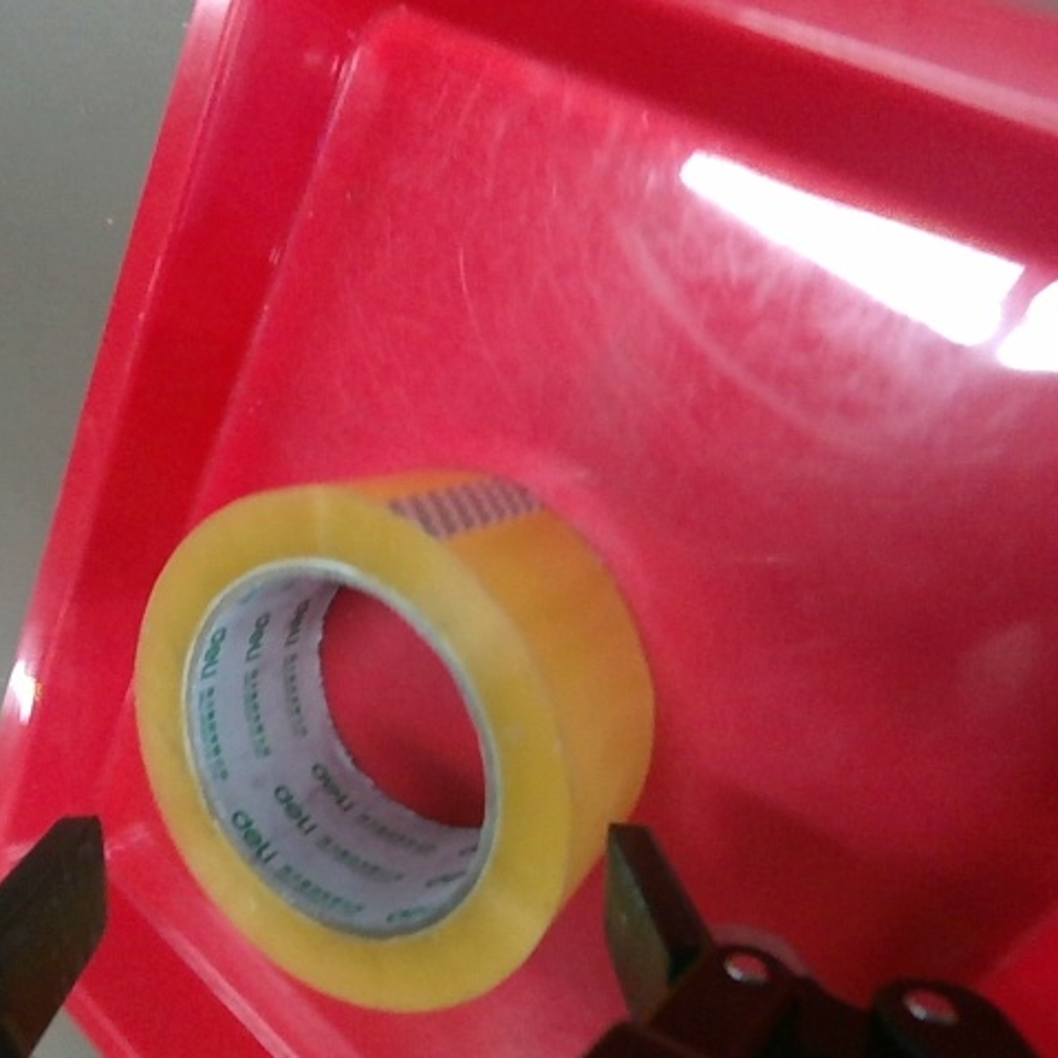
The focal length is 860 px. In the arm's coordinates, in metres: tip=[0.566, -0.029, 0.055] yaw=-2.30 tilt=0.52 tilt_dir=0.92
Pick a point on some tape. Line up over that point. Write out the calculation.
Tape: pixel (397, 909)
Going straight down, the gripper lands at: (489, 739)
Gap right in the image ≈ -0.004 m
Gap up in the image ≈ -0.027 m
Image right, in the arm's axes = (cos(yaw), sin(yaw)) = (cos(-2.30), sin(-2.30)) = (-0.666, -0.746)
Image up, in the arm's axes = (-sin(yaw), cos(yaw)) = (0.746, -0.666)
Move = gap right * image right + gap up * image up = -0.004 * (-0.666, -0.746) + (-0.027) * (0.746, -0.666) = (-0.017, 0.021) m
Goal = tip + move = (0.566, -0.029) + (-0.017, 0.021) = (0.549, -0.008) m
Distance to move = sqrt((-0.017)^2 + 0.021^2) = 0.027 m
Lined up before moving (within 0.02 m)? 0.027 >= 0.02, so no
